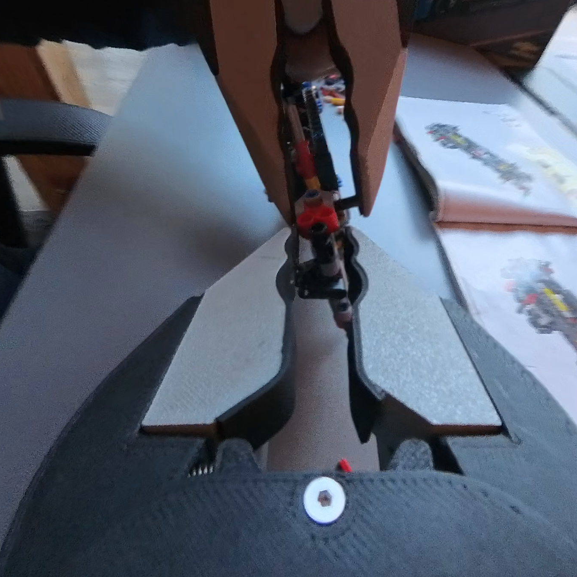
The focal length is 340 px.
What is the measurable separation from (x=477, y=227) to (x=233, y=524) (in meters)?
0.316

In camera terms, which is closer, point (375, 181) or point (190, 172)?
point (375, 181)

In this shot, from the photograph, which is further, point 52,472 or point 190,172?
point 190,172

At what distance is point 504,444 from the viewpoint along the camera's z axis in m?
0.060

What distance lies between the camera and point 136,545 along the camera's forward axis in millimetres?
50

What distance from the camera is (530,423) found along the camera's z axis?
62mm

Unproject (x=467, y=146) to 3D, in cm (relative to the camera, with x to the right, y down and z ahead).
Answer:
(20.5, -16.3, 36.0)

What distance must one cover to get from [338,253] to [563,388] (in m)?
0.188

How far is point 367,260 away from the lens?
10.9 centimetres

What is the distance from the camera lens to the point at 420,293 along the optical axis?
94 mm

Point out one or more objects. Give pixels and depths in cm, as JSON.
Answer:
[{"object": "model", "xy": [314, 164], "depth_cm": 14.6}, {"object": "chair armrest", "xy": [32, 128], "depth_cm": 38.3}, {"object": "red connector", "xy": [314, 214], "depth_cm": 13.1}]

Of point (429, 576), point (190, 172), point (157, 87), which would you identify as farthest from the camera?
point (157, 87)

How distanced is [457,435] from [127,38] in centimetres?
34.5

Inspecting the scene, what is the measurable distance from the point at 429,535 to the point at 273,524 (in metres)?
0.021

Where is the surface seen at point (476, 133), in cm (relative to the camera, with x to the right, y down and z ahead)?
(23.3, -19.2, 38.8)

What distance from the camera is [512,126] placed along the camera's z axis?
41.1 centimetres

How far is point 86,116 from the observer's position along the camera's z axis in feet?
1.322

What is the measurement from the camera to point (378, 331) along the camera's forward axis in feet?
0.274
